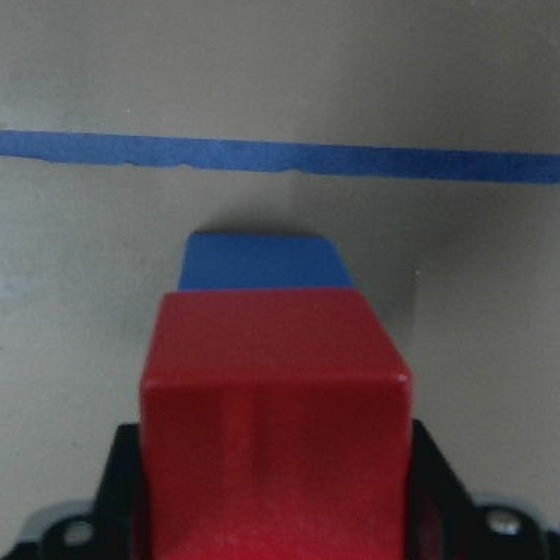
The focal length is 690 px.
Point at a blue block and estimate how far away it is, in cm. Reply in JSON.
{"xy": [266, 260], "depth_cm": 20.7}
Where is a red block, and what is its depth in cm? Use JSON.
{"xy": [272, 426], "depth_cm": 12.9}
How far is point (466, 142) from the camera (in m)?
0.221
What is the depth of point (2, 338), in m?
0.241
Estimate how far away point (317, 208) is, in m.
0.227
